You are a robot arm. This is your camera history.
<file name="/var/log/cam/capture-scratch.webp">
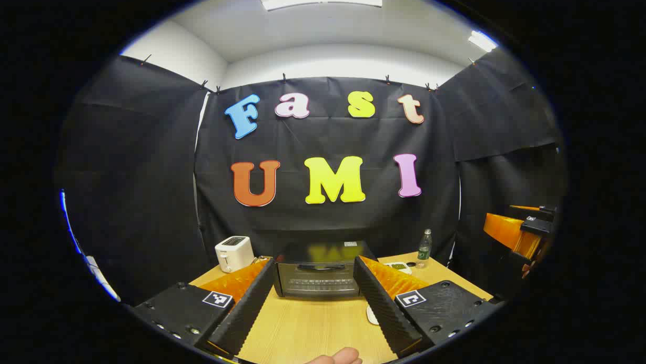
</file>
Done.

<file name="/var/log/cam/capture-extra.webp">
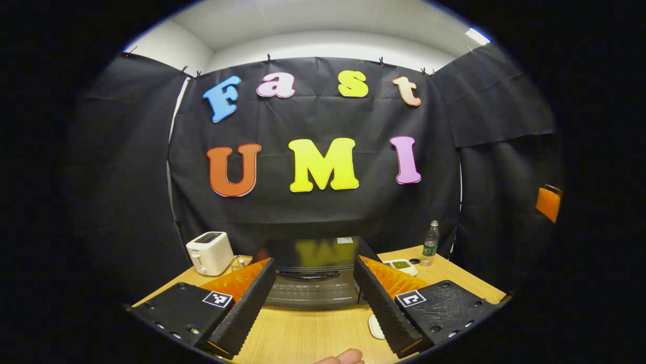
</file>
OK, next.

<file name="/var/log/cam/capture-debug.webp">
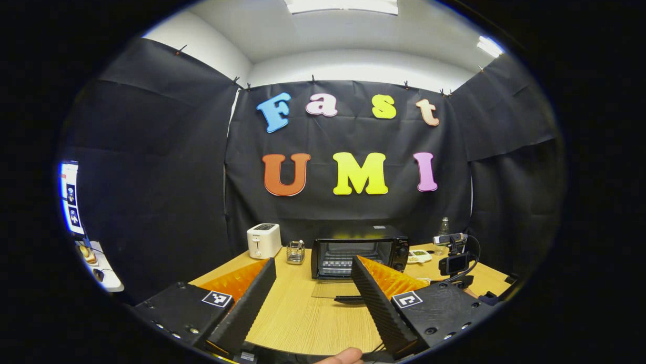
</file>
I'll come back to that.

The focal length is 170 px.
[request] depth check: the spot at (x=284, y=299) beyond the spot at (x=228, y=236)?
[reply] No
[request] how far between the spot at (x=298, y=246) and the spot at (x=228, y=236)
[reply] Just about 22.5 inches.
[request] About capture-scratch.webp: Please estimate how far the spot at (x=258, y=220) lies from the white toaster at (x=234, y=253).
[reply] Straight line: 12.6 inches.
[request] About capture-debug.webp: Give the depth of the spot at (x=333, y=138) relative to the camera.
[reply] Maybe 40.3 inches.
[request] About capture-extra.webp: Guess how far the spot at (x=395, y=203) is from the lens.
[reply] It's roughly 30.6 inches from the lens.
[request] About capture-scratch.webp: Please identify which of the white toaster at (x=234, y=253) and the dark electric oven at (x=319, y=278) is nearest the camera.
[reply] the dark electric oven
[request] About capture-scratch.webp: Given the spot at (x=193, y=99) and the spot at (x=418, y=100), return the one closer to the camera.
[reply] Pretty sure it's the spot at (x=193, y=99).
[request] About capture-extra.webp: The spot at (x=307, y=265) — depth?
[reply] I'd estimate 12.6 inches.
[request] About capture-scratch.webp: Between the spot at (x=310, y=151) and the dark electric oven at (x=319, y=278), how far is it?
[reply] 28.6 inches or so.
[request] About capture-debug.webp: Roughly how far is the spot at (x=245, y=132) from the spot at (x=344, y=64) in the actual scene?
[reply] The distance is about 46.9 inches.
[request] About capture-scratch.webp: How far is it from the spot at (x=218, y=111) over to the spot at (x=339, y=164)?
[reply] Best guess: 37.2 inches.
